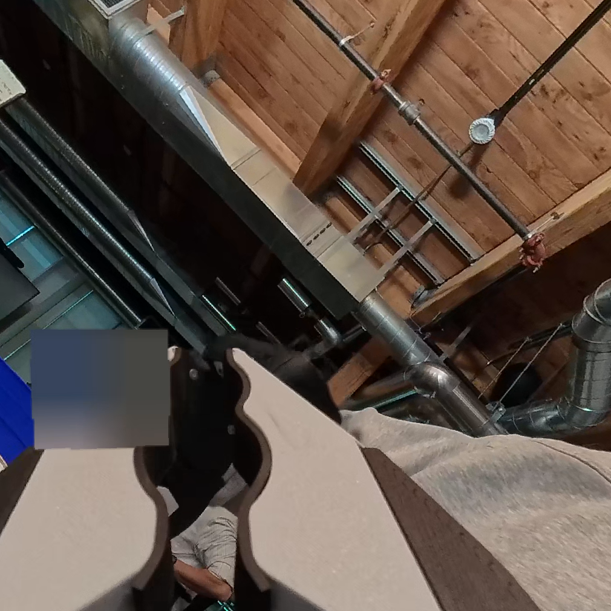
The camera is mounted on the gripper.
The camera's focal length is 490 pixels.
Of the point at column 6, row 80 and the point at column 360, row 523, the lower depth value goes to the point at column 360, row 523.
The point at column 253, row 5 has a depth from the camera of 11.5 ft.
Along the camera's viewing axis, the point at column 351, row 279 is 10.5 ft out.
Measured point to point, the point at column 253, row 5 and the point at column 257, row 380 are 12.7 ft apart.
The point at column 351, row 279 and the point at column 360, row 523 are 10.3 ft apart.
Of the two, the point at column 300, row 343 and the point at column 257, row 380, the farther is the point at column 300, row 343.
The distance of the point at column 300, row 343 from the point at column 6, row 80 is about 10.1 ft.
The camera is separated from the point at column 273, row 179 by 10.6 ft.
